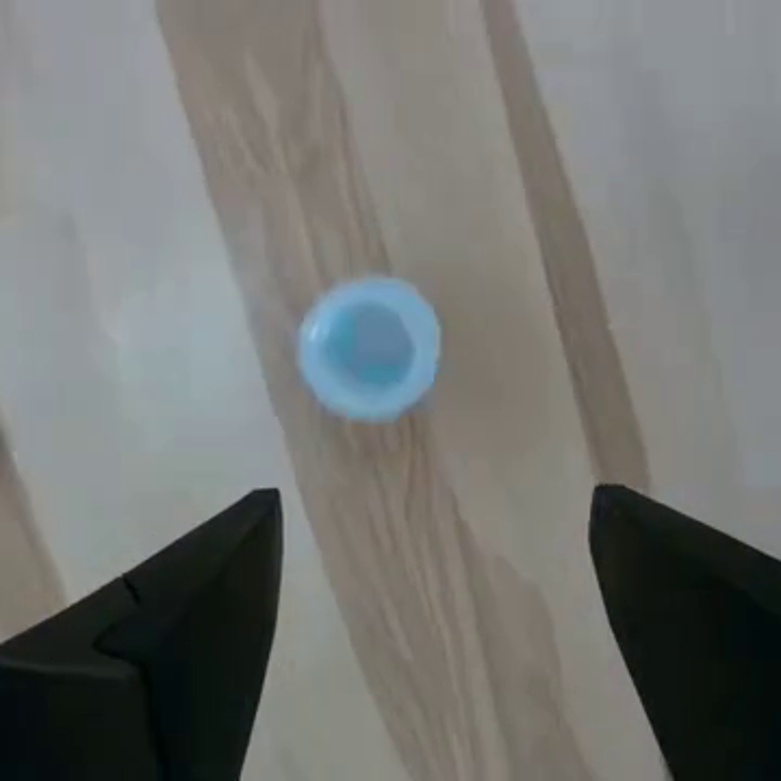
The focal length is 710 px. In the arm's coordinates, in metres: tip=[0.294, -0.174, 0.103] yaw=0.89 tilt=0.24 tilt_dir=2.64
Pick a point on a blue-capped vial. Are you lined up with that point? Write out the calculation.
Blue-capped vial: pixel (369, 343)
Where the gripper would land: (421, 418)
Error right in the image ≈ -0.012 m
Error up in the image ≈ 0.025 m
Image right, in the arm's axes = (cos(yaw), sin(yaw)) = (cos(0.89), sin(0.89)) = (0.629, 0.777)
Image up, in the arm's axes = (-sin(yaw), cos(yaw)) = (-0.777, 0.629)
Move = error right * image right + error up * image up = -0.012 * (0.629, 0.777) + 0.025 * (-0.777, 0.629) = (-0.027, 0.006) m
Target = tip + move = (0.294, -0.174) + (-0.027, 0.006) = (0.267, -0.168) m
Distance to move = sqrt((-0.027)^2 + 0.006^2) = 0.028 m
Lined up (within 0.02 m)? 0.028 >= 0.02, so no
